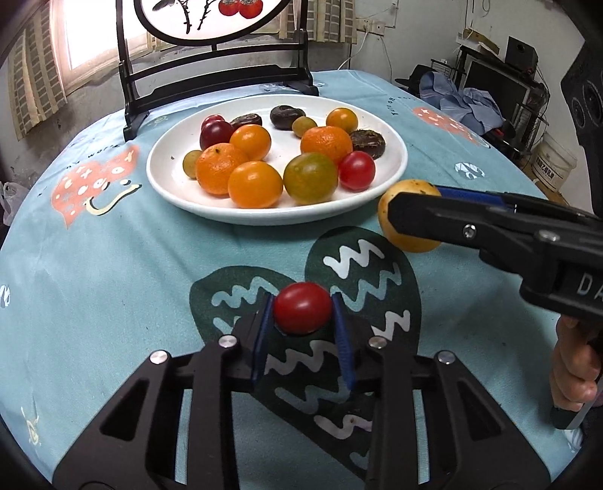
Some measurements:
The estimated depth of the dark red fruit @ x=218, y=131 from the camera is 19.7 cm.
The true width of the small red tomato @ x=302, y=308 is 2.9 cm.
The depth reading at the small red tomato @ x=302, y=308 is 10.6 cm.
